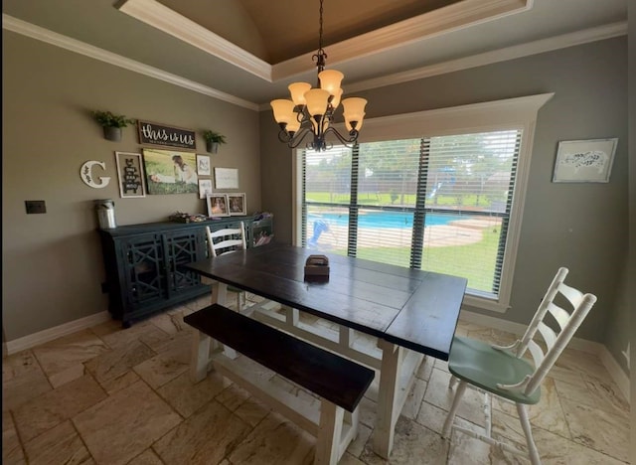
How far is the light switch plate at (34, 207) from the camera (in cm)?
246.1
